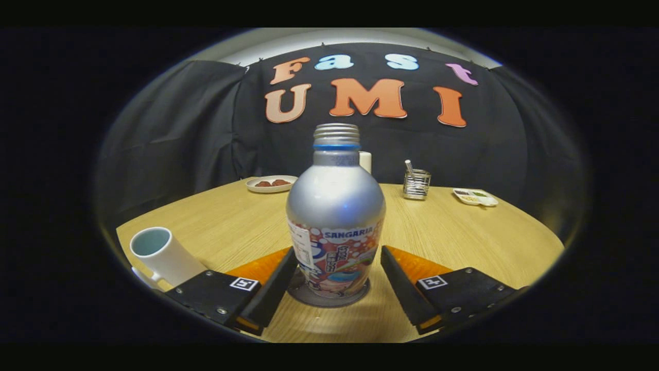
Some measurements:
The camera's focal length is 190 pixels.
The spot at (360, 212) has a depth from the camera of 9.0 cm.
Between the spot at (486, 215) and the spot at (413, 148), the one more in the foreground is the spot at (486, 215).
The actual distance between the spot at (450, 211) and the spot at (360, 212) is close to 37.1 cm.
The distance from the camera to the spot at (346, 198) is 8.9 cm.
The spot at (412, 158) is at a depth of 71.2 cm.
